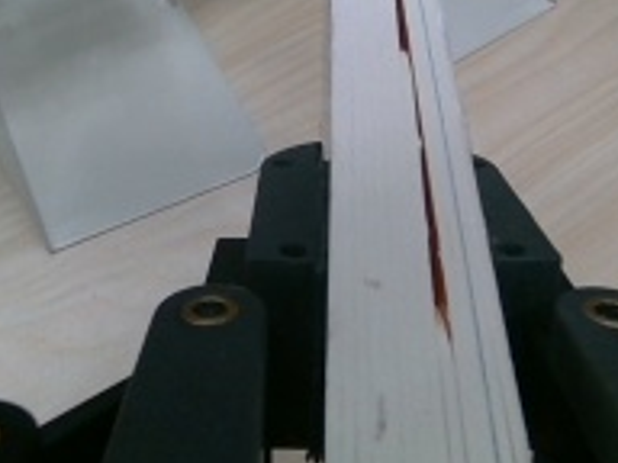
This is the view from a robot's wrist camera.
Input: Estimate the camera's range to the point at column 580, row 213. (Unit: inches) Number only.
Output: 10.1
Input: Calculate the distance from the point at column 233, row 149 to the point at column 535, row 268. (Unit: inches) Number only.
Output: 7.6
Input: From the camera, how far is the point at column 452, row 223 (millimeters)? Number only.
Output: 82
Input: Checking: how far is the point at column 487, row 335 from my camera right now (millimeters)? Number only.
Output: 73
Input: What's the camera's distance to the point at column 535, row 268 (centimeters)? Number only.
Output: 8.3
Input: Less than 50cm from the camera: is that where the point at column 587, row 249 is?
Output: Yes.
